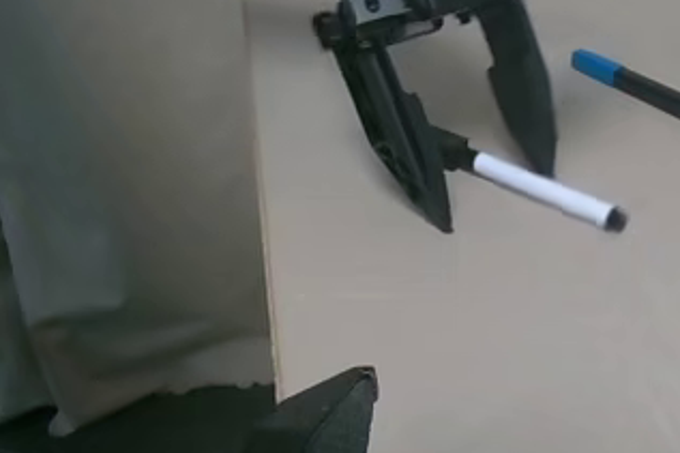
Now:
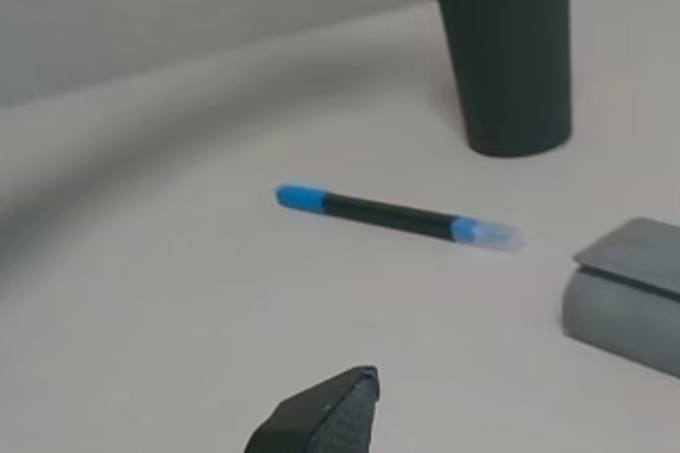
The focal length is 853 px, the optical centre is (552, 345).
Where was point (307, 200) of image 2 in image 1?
[601, 70]
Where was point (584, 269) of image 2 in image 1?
out of view
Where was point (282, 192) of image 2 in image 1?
[577, 55]
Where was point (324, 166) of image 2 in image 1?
[619, 44]
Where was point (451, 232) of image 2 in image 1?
out of view
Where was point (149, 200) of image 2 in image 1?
[452, 33]
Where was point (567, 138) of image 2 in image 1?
out of view
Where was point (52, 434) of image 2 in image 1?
[354, 212]
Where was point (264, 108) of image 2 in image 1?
out of view
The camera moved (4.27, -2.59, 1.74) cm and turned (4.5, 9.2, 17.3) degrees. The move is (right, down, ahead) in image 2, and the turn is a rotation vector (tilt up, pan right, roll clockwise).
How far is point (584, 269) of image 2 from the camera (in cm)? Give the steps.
Same point in image 1: out of view, so can't triangulate
Depth by eye ≈ 32.5 cm
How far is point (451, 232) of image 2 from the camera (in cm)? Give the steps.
Same point in image 1: out of view, so can't triangulate
Depth by eye ≈ 40.2 cm
